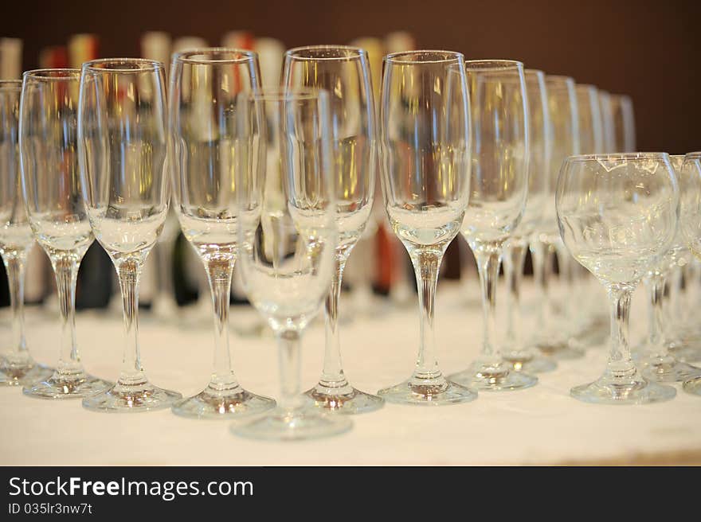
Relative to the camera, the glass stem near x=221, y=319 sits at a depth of 78.4 cm.
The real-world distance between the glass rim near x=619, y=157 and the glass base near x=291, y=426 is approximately 23.5 cm.
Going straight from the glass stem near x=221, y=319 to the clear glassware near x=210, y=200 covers 7.1 cm.
